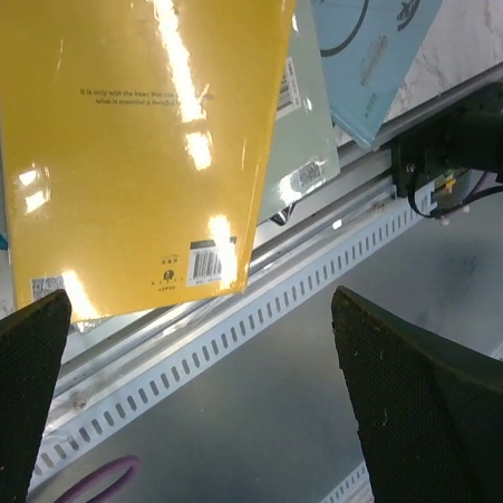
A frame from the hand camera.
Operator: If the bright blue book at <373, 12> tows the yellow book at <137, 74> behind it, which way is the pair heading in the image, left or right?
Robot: Right
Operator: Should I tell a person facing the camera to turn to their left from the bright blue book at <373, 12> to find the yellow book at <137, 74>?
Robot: No
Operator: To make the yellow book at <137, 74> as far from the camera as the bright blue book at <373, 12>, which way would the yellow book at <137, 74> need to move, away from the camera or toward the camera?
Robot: Away from the camera
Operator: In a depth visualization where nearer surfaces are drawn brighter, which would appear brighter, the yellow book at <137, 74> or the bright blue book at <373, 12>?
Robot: The yellow book
